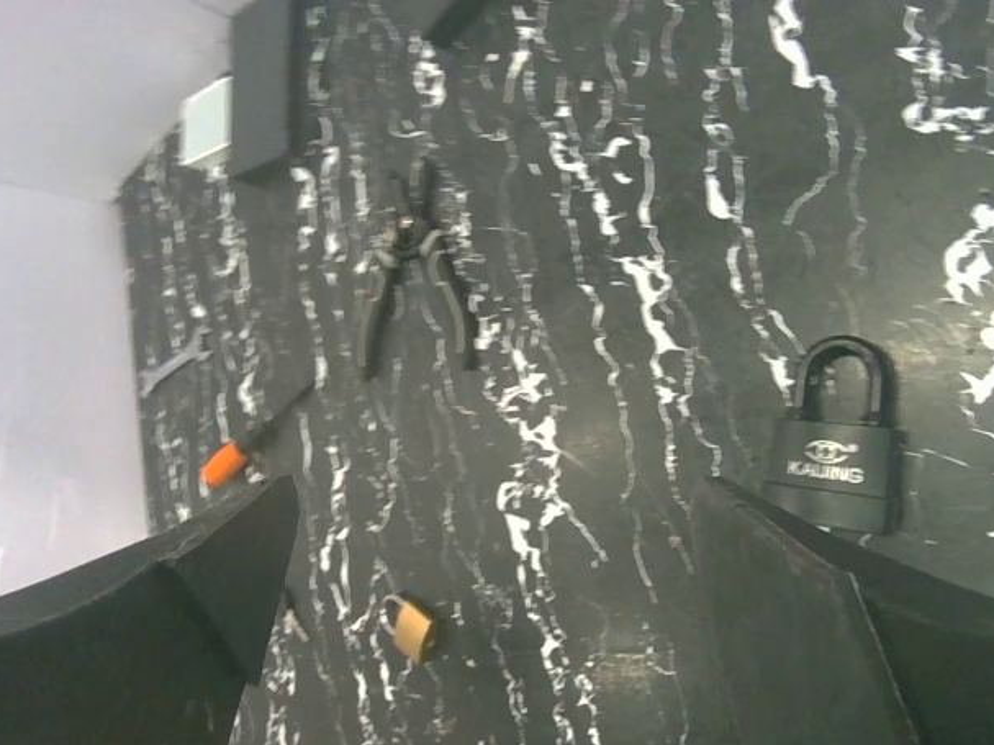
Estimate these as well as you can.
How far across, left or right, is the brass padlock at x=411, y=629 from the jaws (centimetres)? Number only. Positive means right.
-6.3

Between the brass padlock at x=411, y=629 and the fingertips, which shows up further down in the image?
the brass padlock at x=411, y=629

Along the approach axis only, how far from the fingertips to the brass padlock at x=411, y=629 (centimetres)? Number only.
12.4

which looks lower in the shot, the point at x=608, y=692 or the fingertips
the point at x=608, y=692

